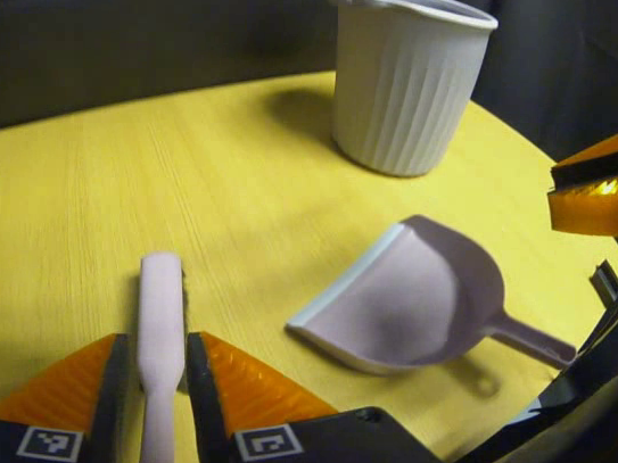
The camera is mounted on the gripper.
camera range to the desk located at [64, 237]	325 mm
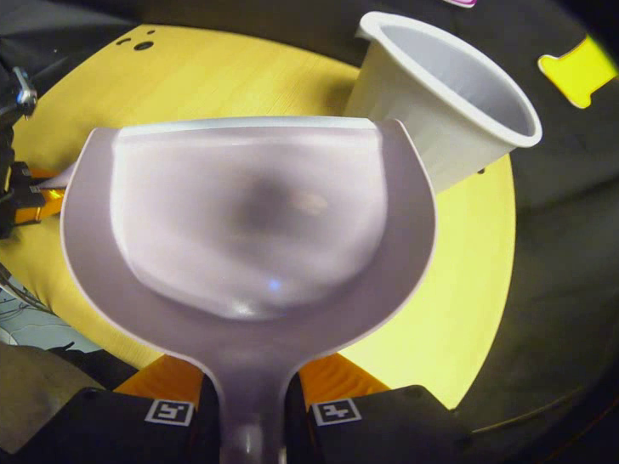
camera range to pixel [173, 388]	79 mm
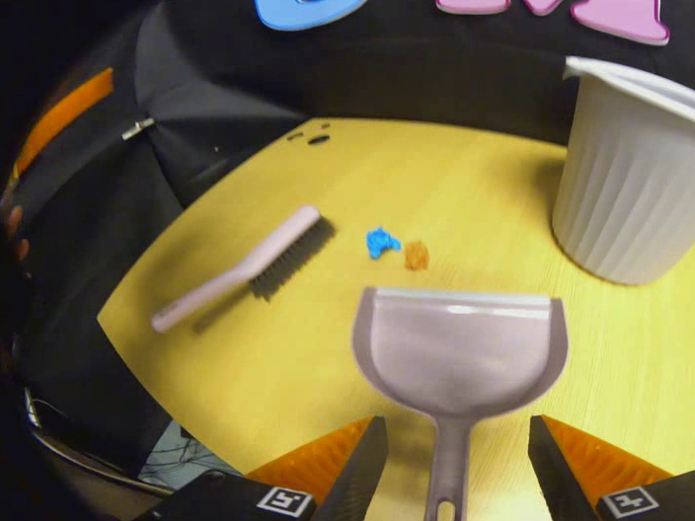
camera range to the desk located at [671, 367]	173 mm
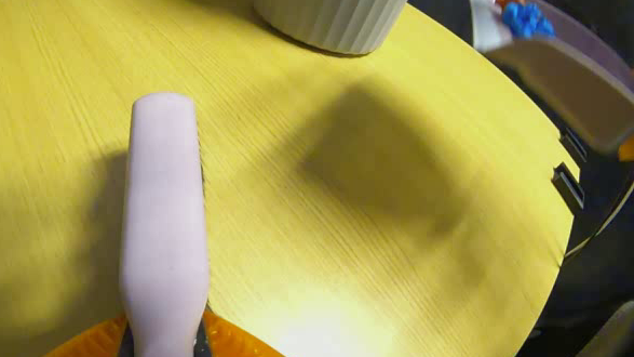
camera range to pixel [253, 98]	274 mm
